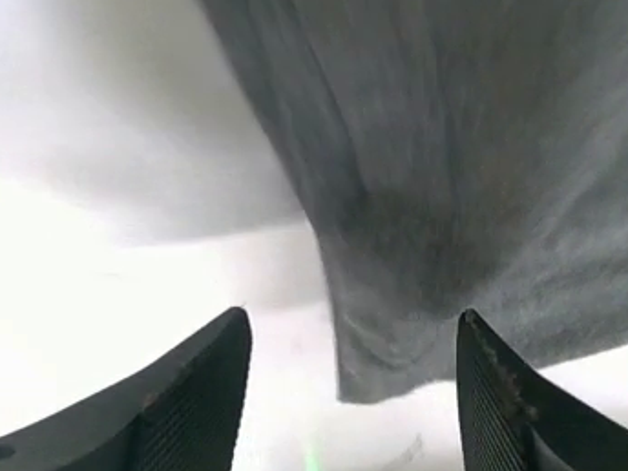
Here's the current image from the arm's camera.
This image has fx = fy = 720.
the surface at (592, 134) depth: 14.6 centimeters
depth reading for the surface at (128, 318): 19.8 centimeters
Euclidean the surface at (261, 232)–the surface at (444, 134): 5.7 centimeters
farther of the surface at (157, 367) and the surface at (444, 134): the surface at (444, 134)
